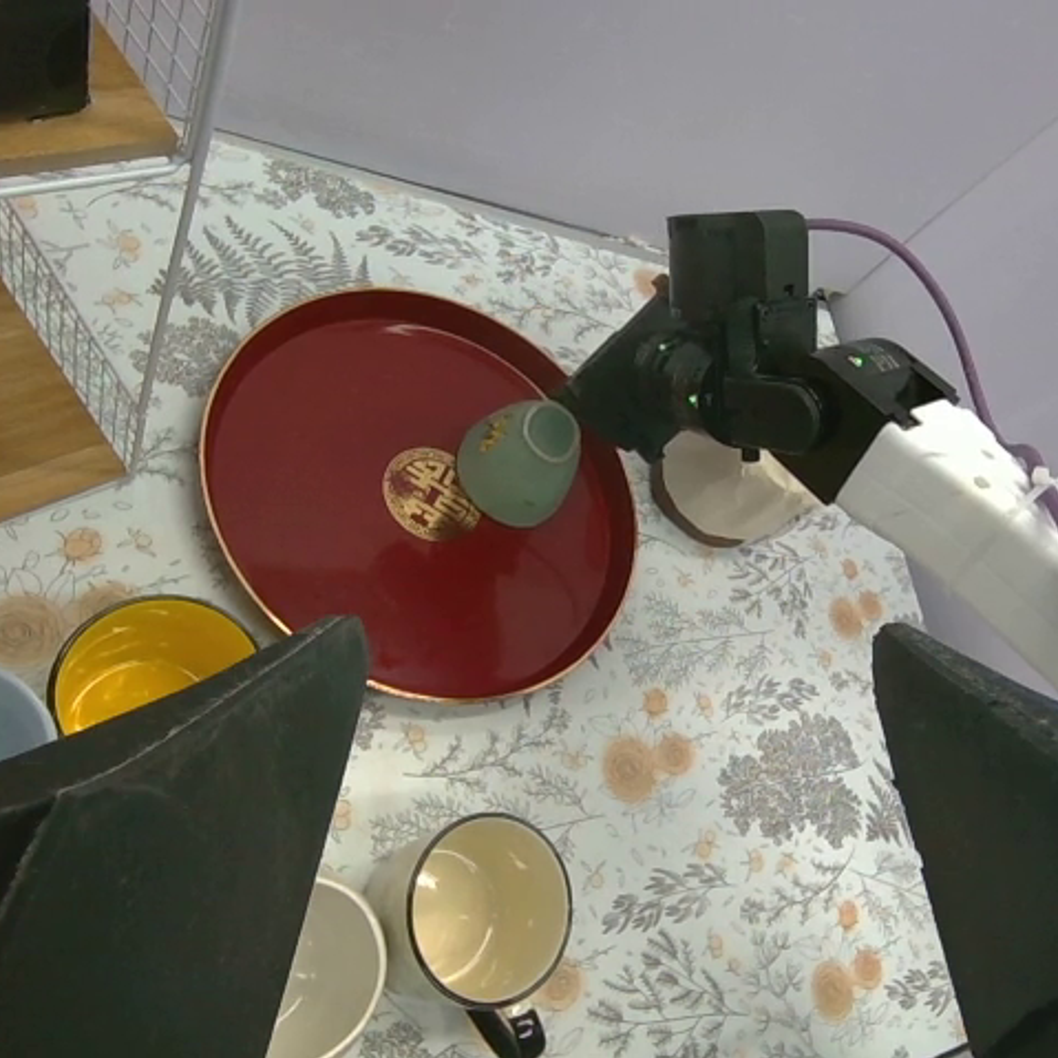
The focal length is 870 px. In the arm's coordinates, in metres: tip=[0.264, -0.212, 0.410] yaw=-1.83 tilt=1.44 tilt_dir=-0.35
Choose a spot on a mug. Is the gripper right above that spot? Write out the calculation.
Mug: pixel (473, 900)
Spot straight below the gripper: (180, 900)
Error right in the image ≈ 0.141 m
Error up in the image ≈ 0.010 m
Image right, in the arm's axes = (cos(yaw), sin(yaw)) = (cos(-1.83), sin(-1.83)) = (-0.256, -0.967)
Image up, in the arm's axes = (-sin(yaw), cos(yaw)) = (0.967, -0.256)
Move = error right * image right + error up * image up = 0.141 * (-0.256, -0.967) + 0.010 * (0.967, -0.256) = (-0.026, -0.139) m
New position = tip + move = (0.264, -0.212) + (-0.026, -0.139) = (0.238, -0.351) m
Distance to move = sqrt((-0.026)^2 + (-0.139)^2) = 0.141 m
Lined up (within 0.02 m)? 0.141 >= 0.02, so no
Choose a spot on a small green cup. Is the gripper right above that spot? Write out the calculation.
Small green cup: pixel (517, 462)
Spot straight below the gripper: (180, 900)
Error right in the image ≈ 0.132 m
Error up in the image ≈ 0.282 m
Image right, in the arm's axes = (cos(yaw), sin(yaw)) = (cos(-1.83), sin(-1.83)) = (-0.256, -0.967)
Image up, in the arm's axes = (-sin(yaw), cos(yaw)) = (0.967, -0.256)
Move = error right * image right + error up * image up = 0.132 * (-0.256, -0.967) + 0.282 * (0.967, -0.256) = (0.239, -0.200) m
New position = tip + move = (0.264, -0.212) + (0.239, -0.200) = (0.503, -0.412) m
Distance to move = sqrt(0.239^2 + (-0.200)^2) = 0.312 m
Lined up (within 0.02 m)? 0.312 >= 0.02, so no
